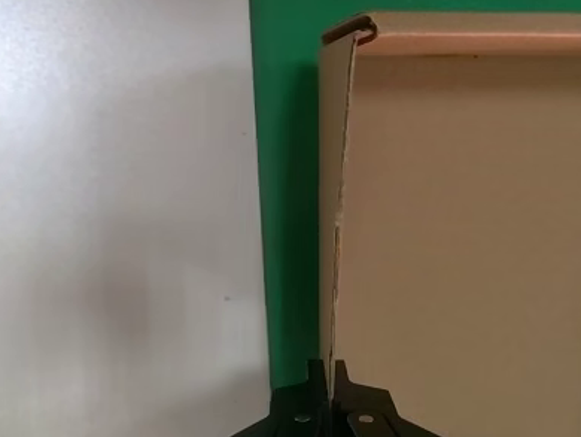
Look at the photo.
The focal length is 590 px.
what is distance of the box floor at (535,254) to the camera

24cm.

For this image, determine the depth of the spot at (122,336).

22cm.

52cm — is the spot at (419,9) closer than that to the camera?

Yep.

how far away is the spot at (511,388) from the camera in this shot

23cm.

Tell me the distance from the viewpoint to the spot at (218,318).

23cm.

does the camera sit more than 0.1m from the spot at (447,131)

Yep.

